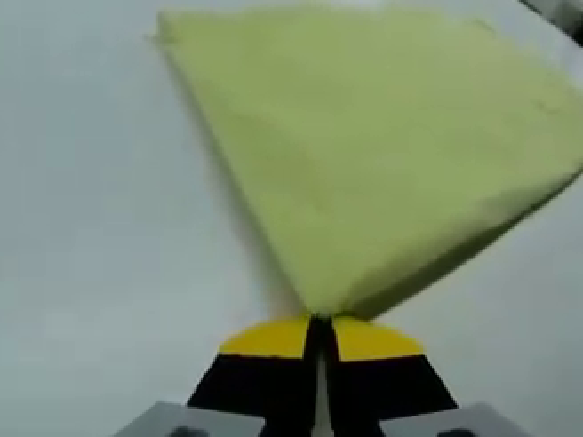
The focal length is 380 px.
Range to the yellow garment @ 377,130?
7.4 in
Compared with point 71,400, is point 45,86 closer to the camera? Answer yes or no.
No
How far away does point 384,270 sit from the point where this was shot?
5.5 in
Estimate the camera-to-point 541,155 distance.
8.3 in
